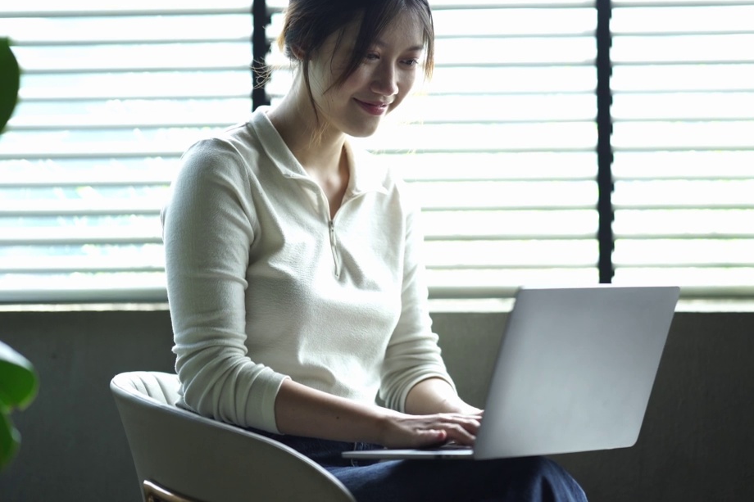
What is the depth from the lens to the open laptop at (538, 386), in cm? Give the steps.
Edges: (343, 454), (638, 439)
Actual span across the view ≈ 31.5 cm
Span in the image = √((638 − 343)² + (454 − 439)²) = 295 px
Focal length ≈ 2340 px
Distance = focal length × actual span ÷ span in the image = 2340 × 31.5 ÷ 295 = 249.9 cm
